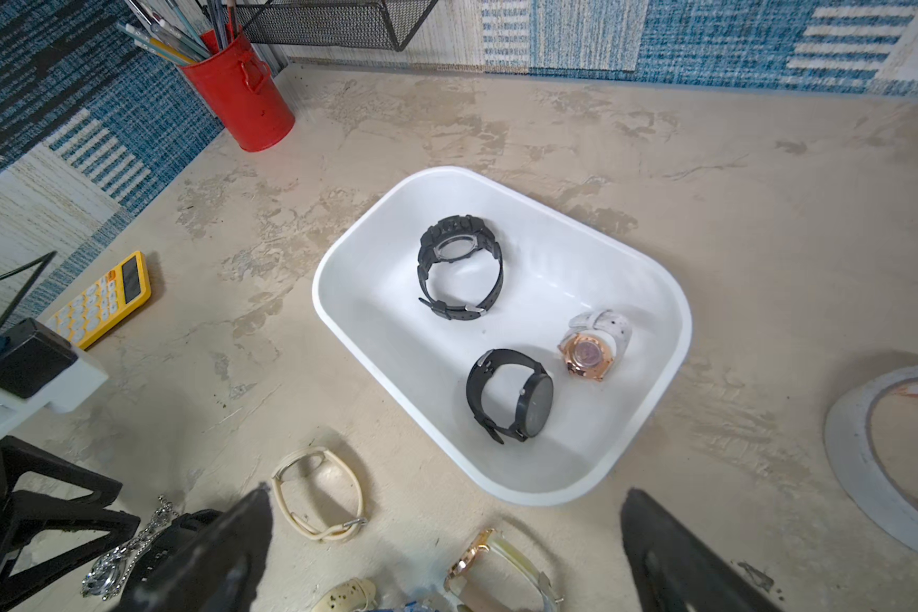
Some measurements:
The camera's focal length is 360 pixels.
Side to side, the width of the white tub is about 6.6 inches.
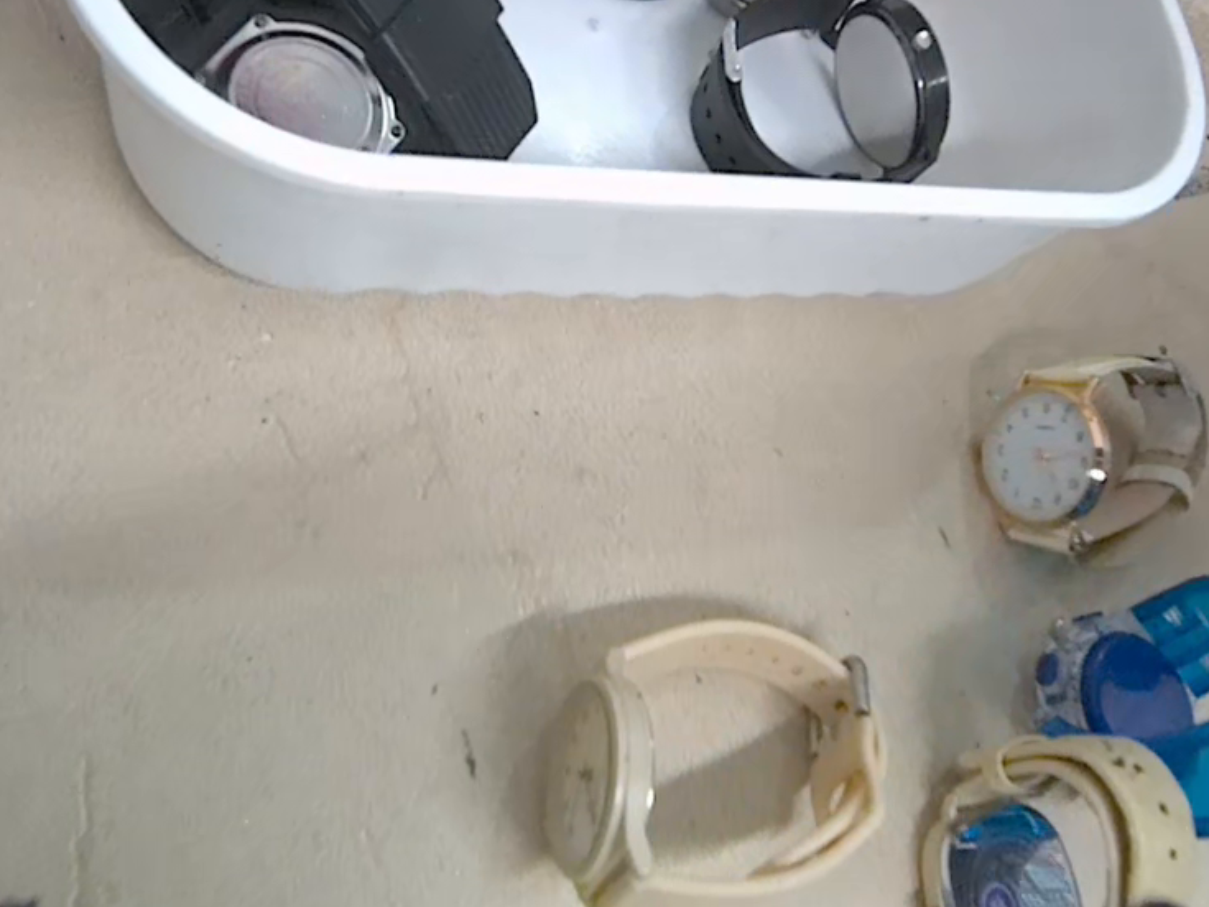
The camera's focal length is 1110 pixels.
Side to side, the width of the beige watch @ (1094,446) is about 1.6 inches.
